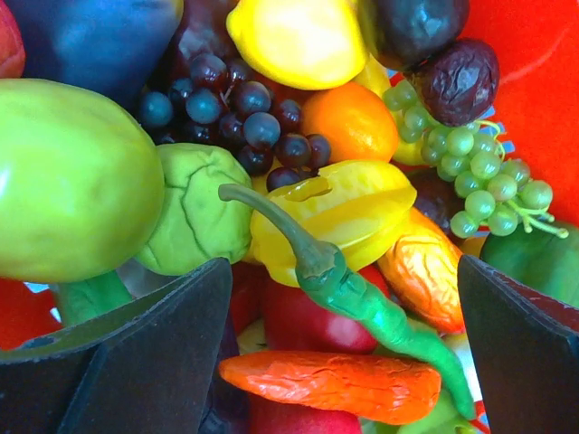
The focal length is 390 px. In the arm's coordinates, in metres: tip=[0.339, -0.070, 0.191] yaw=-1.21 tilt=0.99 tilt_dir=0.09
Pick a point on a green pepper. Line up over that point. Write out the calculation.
Green pepper: at (335, 287)
Spot straight below the gripper: (333, 265)
Gap right in the picture ≈ 0.004 m
Gap up in the picture ≈ -0.009 m
Picture right, in the arm's axes = (cos(yaw), sin(yaw)) = (cos(-1.21), sin(-1.21)) = (0.353, -0.936)
Picture up, in the arm's axes = (-sin(yaw), cos(yaw)) = (0.936, 0.353)
Move = gap right * picture right + gap up * picture up = 0.004 * (0.353, -0.936) + (-0.009) * (0.936, 0.353) = (-0.007, -0.007) m
New position = tip + move = (0.339, -0.070) + (-0.007, -0.007) = (0.332, -0.077) m
Length of the move = sqrt((-0.007)^2 + (-0.007)^2) = 0.010 m
Lined up before the move (within 0.02 m)? 0.010 < 0.02, so yes
